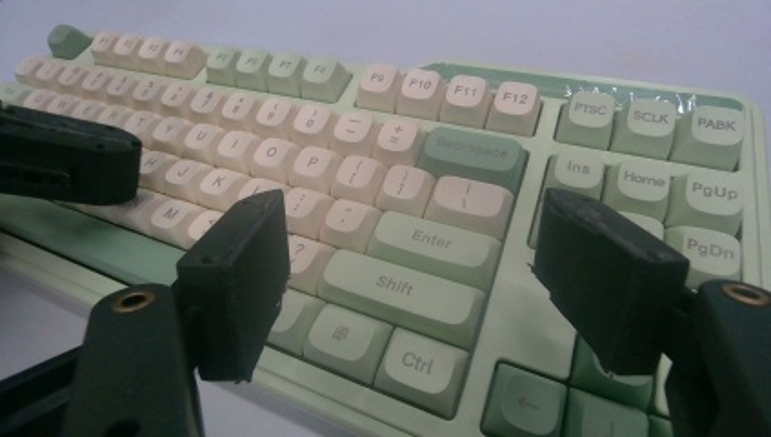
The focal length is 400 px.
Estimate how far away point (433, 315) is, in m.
0.113
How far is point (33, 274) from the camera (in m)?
0.154
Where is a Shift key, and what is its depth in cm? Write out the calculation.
Pixel: (400, 284)
Edges: (324, 270), (479, 321)
Apparent size = √((479 - 324)² + (321 - 270)²) = 163 px
Real size ≈ 4.9 cm
Depth = focal length · real size / apparent size = 400 · 4.9 / 163 = 12.0 cm
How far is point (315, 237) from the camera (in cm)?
14.0
